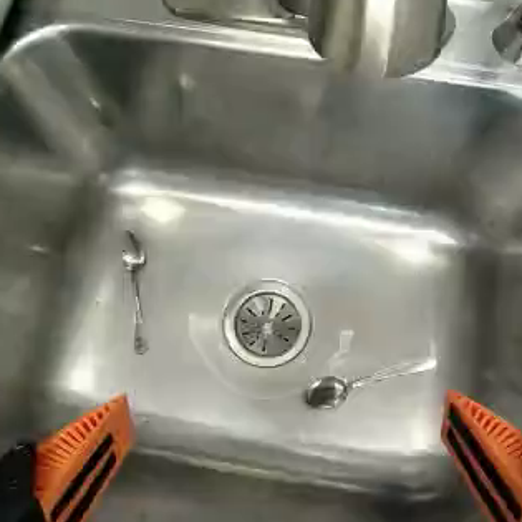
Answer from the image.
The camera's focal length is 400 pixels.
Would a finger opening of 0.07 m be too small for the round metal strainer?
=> Yes
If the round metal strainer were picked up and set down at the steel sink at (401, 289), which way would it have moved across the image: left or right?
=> Right
